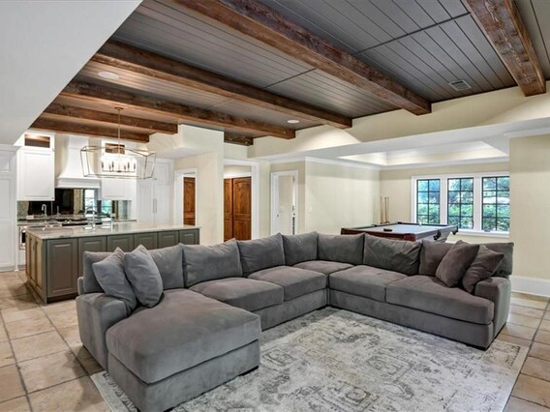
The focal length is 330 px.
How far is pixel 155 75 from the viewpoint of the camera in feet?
11.1

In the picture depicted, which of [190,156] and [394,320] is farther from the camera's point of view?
[190,156]

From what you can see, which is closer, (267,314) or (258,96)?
(267,314)

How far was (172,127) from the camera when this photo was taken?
615cm

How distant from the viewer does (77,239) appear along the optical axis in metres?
4.56

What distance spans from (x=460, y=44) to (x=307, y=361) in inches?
124

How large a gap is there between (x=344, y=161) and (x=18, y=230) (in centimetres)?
699

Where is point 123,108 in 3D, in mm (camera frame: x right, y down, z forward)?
(-2207, -1418, 4897)

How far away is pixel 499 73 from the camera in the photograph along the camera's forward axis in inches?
148

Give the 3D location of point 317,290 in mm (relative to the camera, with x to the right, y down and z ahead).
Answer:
(501, 1006, 3952)

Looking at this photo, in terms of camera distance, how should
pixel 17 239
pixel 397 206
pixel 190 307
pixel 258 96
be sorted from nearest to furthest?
pixel 190 307 → pixel 258 96 → pixel 17 239 → pixel 397 206

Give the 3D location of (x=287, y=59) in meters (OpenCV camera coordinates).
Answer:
(0.12, -1.49, 3.40)

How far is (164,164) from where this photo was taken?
8095mm

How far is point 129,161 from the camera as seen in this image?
192 inches

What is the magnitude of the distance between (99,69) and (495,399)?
4539 mm

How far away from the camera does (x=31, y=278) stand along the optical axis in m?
4.98

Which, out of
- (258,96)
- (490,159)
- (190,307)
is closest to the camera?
(190,307)

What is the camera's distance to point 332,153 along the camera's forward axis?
6886 millimetres

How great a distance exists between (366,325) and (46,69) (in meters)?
3.70

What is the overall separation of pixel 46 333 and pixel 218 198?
12.0 ft

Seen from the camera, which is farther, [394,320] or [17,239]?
[17,239]

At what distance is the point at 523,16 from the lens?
2.57 metres

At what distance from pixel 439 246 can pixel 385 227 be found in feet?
10.9
